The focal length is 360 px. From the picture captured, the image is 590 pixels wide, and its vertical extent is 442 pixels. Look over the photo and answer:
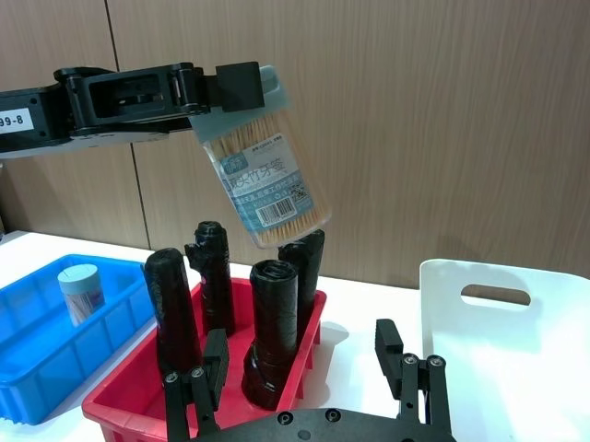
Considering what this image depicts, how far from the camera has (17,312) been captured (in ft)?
1.652

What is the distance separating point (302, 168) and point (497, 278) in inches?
14.77

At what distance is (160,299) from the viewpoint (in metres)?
0.366

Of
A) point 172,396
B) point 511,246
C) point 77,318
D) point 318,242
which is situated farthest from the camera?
point 511,246

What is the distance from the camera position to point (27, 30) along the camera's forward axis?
0.664m

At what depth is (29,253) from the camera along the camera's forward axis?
759 mm

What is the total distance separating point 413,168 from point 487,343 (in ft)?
0.851

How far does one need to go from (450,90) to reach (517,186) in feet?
0.545

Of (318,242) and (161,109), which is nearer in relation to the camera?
(161,109)

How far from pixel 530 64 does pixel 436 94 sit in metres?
0.113

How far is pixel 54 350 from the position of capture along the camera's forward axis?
1.240 ft

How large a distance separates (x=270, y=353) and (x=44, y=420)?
0.255 meters

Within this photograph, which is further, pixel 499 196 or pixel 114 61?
pixel 114 61

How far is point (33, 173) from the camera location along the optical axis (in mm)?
788

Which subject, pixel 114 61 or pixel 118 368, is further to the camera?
pixel 114 61

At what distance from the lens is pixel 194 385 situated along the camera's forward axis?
0.133m

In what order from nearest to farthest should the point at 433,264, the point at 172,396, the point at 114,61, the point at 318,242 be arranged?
the point at 172,396, the point at 318,242, the point at 433,264, the point at 114,61

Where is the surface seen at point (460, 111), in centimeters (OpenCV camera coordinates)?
(23.1, -15.1, 49.8)

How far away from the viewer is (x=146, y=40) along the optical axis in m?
0.604

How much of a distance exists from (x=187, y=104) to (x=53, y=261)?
1.792 ft

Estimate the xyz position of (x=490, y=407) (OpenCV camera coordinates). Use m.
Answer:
(0.214, 0.202, 0.389)

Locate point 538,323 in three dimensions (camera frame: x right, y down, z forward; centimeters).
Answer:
(30.3, 12.6, 44.3)

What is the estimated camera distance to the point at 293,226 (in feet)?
0.588
